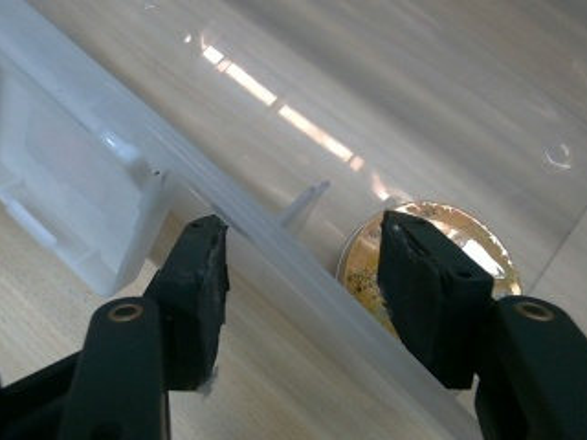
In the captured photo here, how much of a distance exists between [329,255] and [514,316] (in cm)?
11.3

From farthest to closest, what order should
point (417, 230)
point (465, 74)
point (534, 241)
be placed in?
point (465, 74) → point (534, 241) → point (417, 230)

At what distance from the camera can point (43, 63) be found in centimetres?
7.9

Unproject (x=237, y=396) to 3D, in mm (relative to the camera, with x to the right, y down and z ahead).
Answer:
(-23, 71, 158)

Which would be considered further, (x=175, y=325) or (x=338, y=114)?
(x=338, y=114)

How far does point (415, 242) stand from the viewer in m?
0.09

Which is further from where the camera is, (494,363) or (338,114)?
(338,114)

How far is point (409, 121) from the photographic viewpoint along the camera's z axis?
0.659ft

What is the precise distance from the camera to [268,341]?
165 mm

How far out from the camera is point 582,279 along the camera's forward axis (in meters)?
0.19

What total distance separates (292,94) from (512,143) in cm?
11.2

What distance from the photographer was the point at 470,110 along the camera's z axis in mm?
207

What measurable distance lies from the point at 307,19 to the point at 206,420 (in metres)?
0.20

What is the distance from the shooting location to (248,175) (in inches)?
7.24

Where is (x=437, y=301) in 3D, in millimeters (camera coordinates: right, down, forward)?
(26, 15, 73)

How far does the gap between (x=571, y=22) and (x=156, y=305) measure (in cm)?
27.1

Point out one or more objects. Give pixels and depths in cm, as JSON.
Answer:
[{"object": "flat round gold tin", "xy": [365, 264], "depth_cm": 14.5}, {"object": "white moulded latch", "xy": [54, 200], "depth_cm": 11.5}]

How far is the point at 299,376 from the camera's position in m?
0.16
